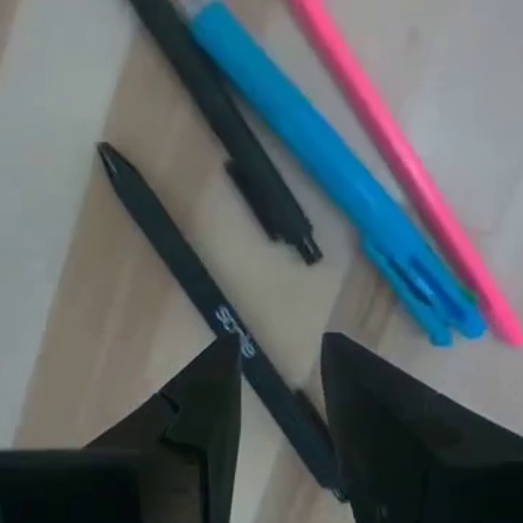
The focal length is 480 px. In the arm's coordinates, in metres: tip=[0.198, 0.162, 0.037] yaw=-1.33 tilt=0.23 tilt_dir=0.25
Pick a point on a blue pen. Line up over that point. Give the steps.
Blue pen: at (330, 163)
Where the gripper would land: (267, 303)
Gap right in the picture ~ 0.018 m
Gap up in the picture ~ 0.046 m
Picture right, in the arm's axes = (cos(yaw), sin(yaw)) = (cos(-1.33), sin(-1.33)) = (0.238, -0.971)
Picture up, in the arm's axes = (-sin(yaw), cos(yaw)) = (0.971, 0.238)
Move = gap right * picture right + gap up * picture up = 0.018 * (0.238, -0.971) + 0.046 * (0.971, 0.238) = (0.049, -0.007) m
Target = tip + move = (0.198, 0.162) + (0.049, -0.007) = (0.247, 0.155) m
Length of the move = sqrt(0.049**2 + (-0.007)**2) = 0.049 m
Lined up already (within 0.02 m)? 0.049 >= 0.02, so no
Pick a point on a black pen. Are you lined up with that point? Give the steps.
Black pen: at (191, 266)
Where the gripper would land: (267, 303)
Gap right in the picture ~ -0.025 m
Gap up in the picture ~ 0.013 m
Picture right, in the arm's axes = (cos(yaw), sin(yaw)) = (cos(-1.33), sin(-1.33)) = (0.238, -0.971)
Picture up, in the arm's axes = (-sin(yaw), cos(yaw)) = (0.971, 0.238)
Move = gap right * picture right + gap up * picture up = -0.025 * (0.238, -0.971) + 0.013 * (0.971, 0.238) = (0.007, 0.027) m
Target = tip + move = (0.198, 0.162) + (0.007, 0.027) = (0.205, 0.189) m
Length of the move = sqrt(0.007**2 + 0.027**2) = 0.028 m
Lined up (within 0.02 m)? 0.028 >= 0.02, so no
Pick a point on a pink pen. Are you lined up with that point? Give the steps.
Pink pen: at (405, 163)
Where the gripper would land: (267, 303)
Gap right in the picture ~ 0.044 m
Gap up in the picture ~ 0.047 m
Picture right, in the arm's axes = (cos(yaw), sin(yaw)) = (cos(-1.33), sin(-1.33)) = (0.238, -0.971)
Picture up, in the arm's axes = (-sin(yaw), cos(yaw)) = (0.971, 0.238)
Move = gap right * picture right + gap up * picture up = 0.044 * (0.238, -0.971) + 0.047 * (0.971, 0.238) = (0.056, -0.032) m
Target = tip + move = (0.198, 0.162) + (0.056, -0.032) = (0.254, 0.130) m
Length of the move = sqrt(0.056**2 + (-0.032)**2) = 0.064 m
Lined up (within 0.02 m)? 0.064 >= 0.02, so no
